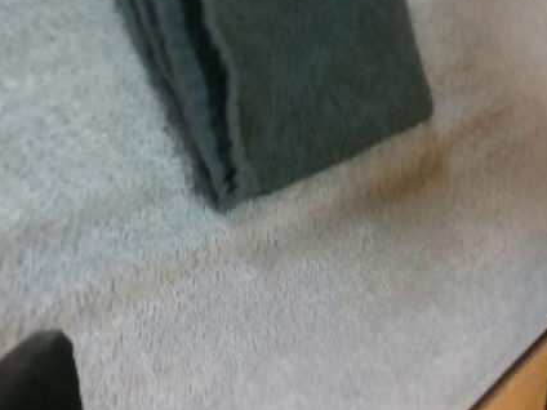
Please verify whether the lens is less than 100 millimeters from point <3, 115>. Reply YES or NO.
NO
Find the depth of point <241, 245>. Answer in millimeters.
314 millimeters
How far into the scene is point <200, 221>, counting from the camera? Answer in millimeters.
303 millimeters
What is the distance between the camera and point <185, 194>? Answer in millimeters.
300 millimeters
